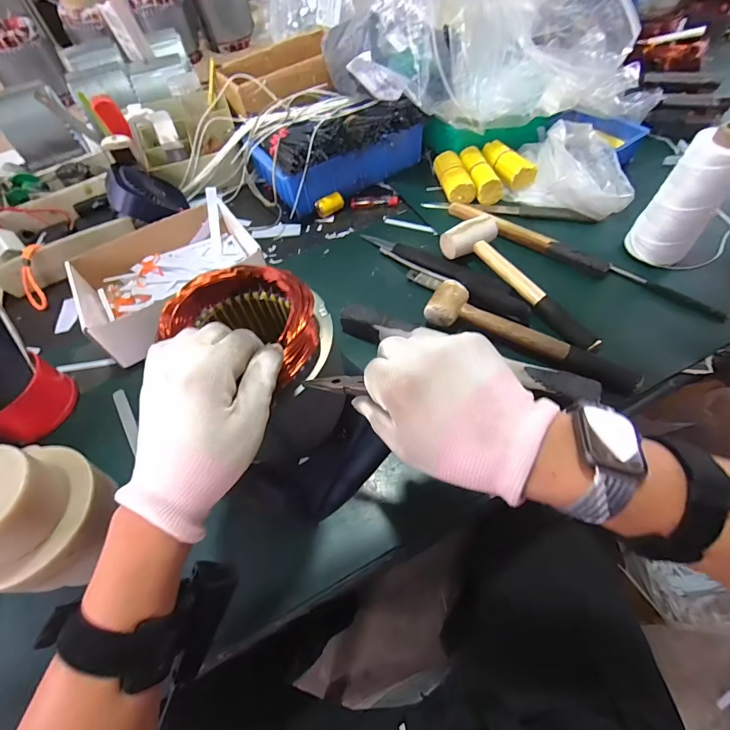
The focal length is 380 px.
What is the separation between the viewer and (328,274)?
603mm

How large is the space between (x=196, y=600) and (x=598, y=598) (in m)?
0.469

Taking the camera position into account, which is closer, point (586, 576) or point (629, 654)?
point (629, 654)

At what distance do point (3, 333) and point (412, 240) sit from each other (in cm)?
56.9

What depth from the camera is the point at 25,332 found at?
58.5cm

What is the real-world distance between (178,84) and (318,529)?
2.547ft

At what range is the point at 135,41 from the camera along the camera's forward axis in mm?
753

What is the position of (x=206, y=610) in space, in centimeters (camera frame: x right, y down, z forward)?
(-11.3, 17.6, 26.9)

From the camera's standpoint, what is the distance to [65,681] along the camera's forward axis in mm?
203

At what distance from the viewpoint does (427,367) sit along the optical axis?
0.223 metres

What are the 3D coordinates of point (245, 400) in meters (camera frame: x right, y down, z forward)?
(-0.081, 0.024, 0.256)

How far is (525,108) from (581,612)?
0.768 meters

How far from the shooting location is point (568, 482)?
0.210 meters

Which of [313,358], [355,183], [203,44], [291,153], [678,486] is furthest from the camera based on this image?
[203,44]

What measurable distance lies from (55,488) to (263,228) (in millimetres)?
509

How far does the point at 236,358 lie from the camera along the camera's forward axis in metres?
0.258

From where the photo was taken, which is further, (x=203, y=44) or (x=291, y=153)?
(x=203, y=44)

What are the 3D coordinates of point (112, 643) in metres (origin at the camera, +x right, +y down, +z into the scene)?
(-0.141, 0.156, 0.210)

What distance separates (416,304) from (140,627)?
1.516 ft

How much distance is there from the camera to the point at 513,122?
0.653 metres

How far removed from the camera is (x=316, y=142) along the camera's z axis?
0.608 m

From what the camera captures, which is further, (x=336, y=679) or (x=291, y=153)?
(x=336, y=679)

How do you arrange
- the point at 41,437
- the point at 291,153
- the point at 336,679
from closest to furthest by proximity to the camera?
the point at 41,437
the point at 291,153
the point at 336,679
